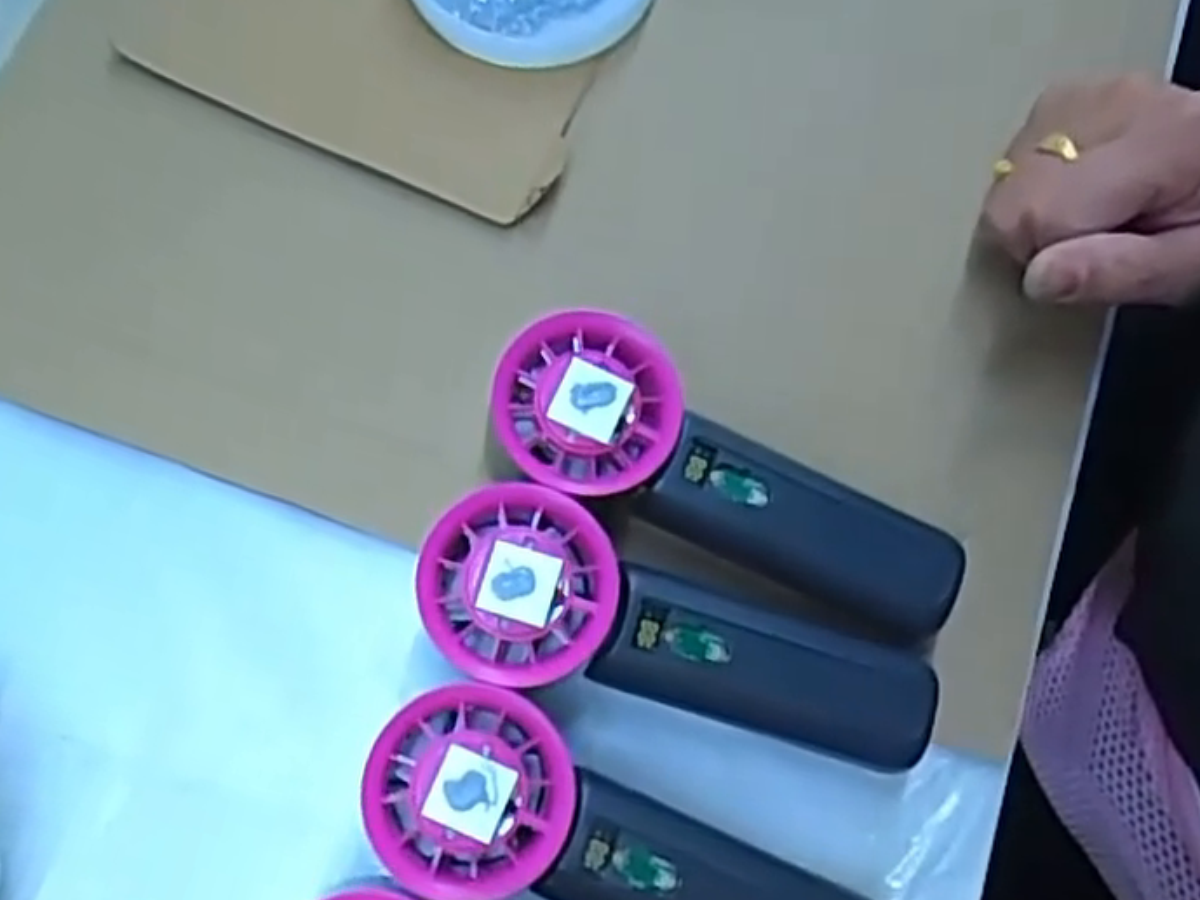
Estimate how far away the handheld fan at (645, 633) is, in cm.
34.7
